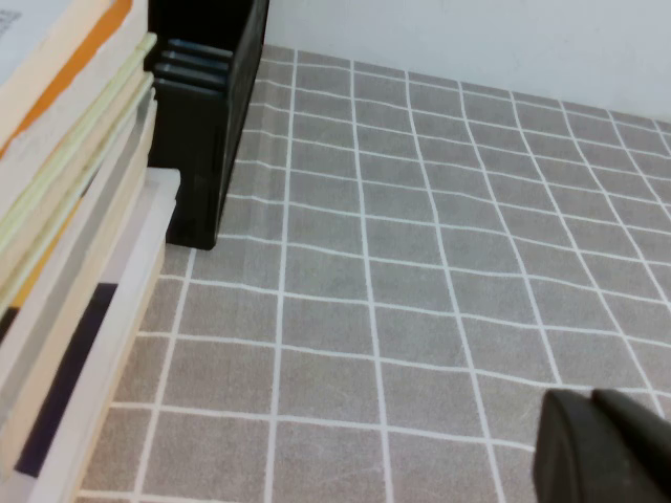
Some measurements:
The distance from the camera to the gridded cloth at (x=419, y=241) is 0.386 m.
The camera sees the surface at (x=503, y=355) at a depth of 0.328 m.
The direct distance between the gridded cloth at (x=419, y=241) and the surface at (x=619, y=75) works out to 0.308 m.
The actual distance between the surface at (x=187, y=262) and the surface at (x=353, y=245) is close to 0.097 m.
Given the surface at (x=353, y=245) and the surface at (x=18, y=204), the farther one from the lens is the surface at (x=353, y=245).
Measured point to point, the surface at (x=626, y=370) and the surface at (x=18, y=204) are 0.302 m apart.
The camera is separated from the surface at (x=619, y=75) by 0.565 m.
